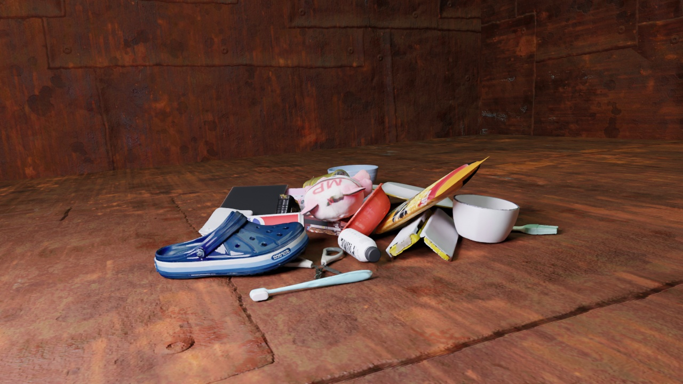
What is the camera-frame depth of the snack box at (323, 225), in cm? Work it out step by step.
Opposite edges: (303, 219), (348, 221)
True size parallel to the image plane ≈ 9.4 cm
Apparent size = √((348 - 303)² + (221 - 219)²) = 45 px
Focal length ≈ 490 px
Depth = focal length × true size / apparent size = 490 × 9.4 / 45 = 102.4 cm
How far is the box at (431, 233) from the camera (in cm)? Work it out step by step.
Opposite edges: (387, 247), (455, 247)
True size parallel to the image plane ≈ 12.2 cm
Apparent size = 455 - 387 = 68 px
Depth = focal length × true size / apparent size = 490 × 12.2 / 68 = 87.9 cm
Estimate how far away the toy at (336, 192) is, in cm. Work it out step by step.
Opposite edges: (303, 206), (371, 189)
True size parallel to the image plane ≈ 14.4 cm
Apparent size = √((371 - 303)² + (206 - 189)²) = 70 px
Depth = focal length × true size / apparent size = 490 × 14.4 / 70 = 100.8 cm
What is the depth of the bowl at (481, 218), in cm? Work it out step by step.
Opposite edges: (452, 214), (518, 214)
True size parallel to the image plane ≈ 11.8 cm
Apparent size = 518 - 452 = 66 px
Depth = focal length × true size / apparent size = 490 × 11.8 / 66 = 87.6 cm
